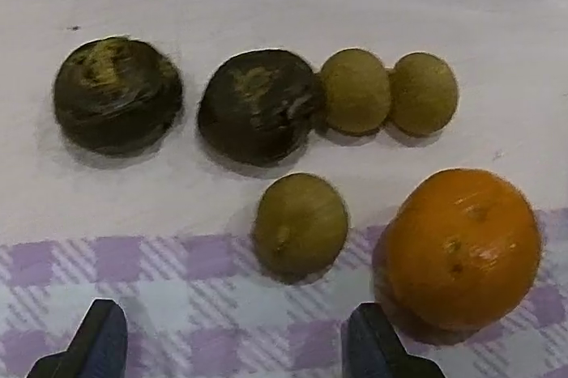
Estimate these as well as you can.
Q1. Scanning the image like a line of Arabic text, which would you come to first, the small fruit seen at (301,219) or the orange seen at (463,241)?
A1. the orange

Q2. Would shifting the orange seen at (463,241) a little to the left in the picture bring it closer to the small fruit seen at (301,219) there?
A2. yes

